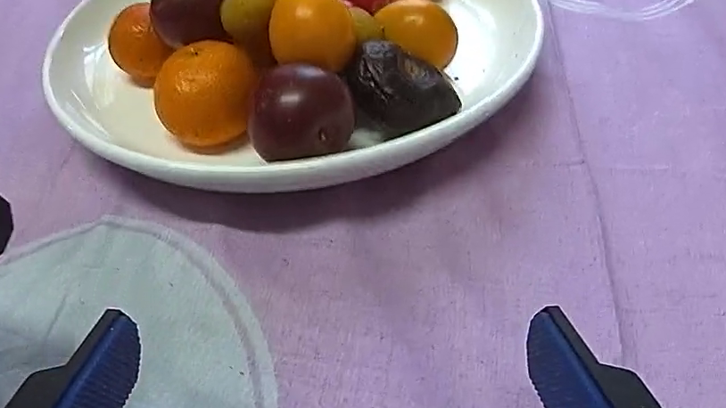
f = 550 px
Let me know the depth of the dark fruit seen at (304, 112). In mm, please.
Around 178 mm.
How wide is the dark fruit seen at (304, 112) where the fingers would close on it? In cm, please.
That'd be about 3.5 cm.
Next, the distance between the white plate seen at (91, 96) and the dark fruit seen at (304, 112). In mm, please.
Best guess: 135 mm.
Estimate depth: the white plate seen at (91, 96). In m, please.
It's 0.253 m away.
